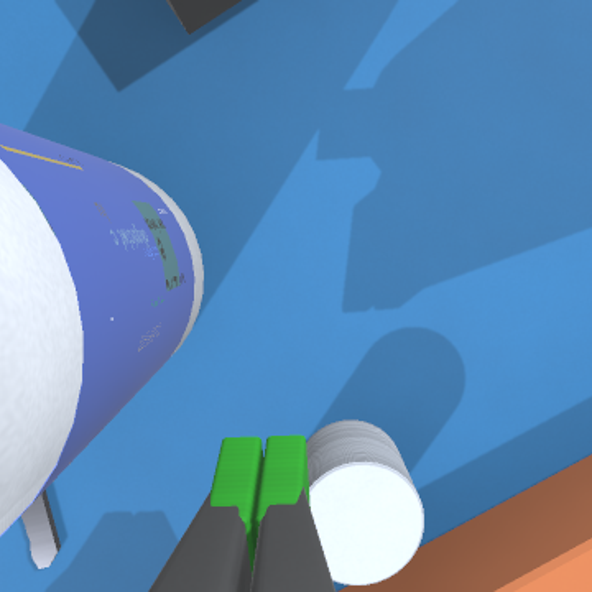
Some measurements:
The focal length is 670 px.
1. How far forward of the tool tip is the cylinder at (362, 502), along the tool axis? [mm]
12
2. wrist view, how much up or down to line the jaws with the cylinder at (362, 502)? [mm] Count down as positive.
18
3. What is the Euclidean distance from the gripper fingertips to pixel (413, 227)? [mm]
72
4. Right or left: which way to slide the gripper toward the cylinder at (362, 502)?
right
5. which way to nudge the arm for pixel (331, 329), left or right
right
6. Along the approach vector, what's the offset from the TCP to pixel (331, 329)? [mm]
52
